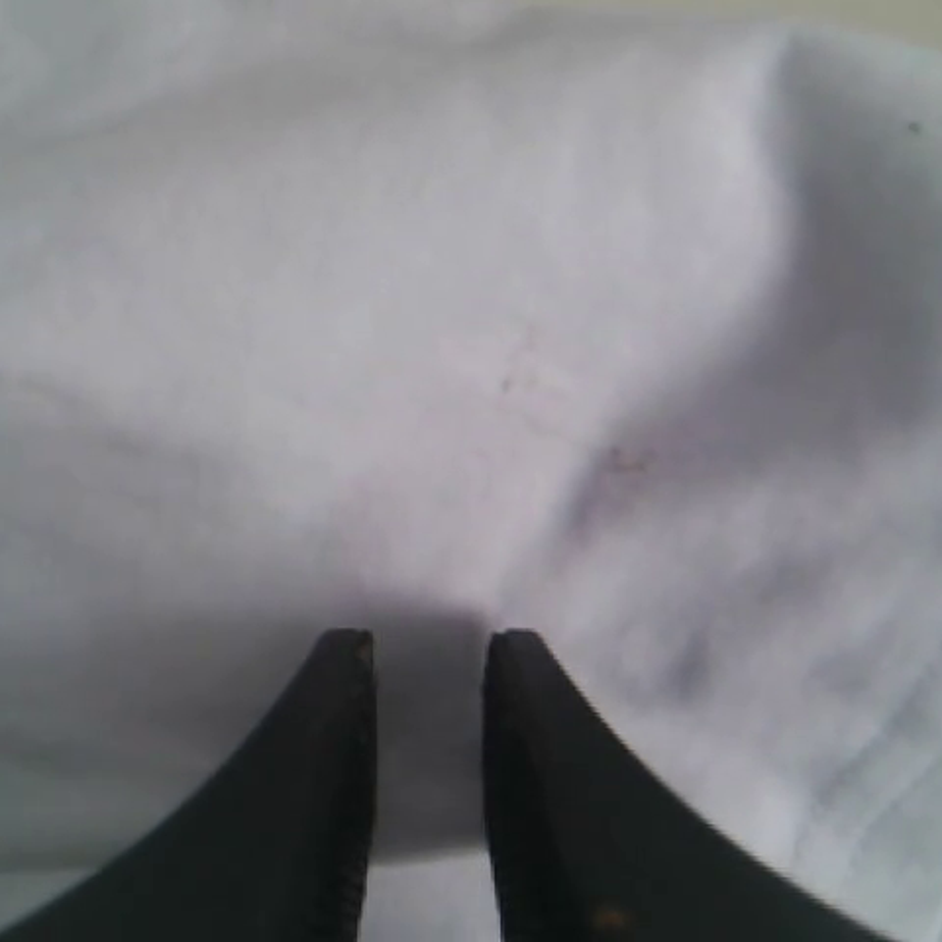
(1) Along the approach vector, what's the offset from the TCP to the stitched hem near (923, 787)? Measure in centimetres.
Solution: Around 0.6 centimetres
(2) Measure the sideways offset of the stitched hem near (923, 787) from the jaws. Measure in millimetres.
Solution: 65 millimetres to the right
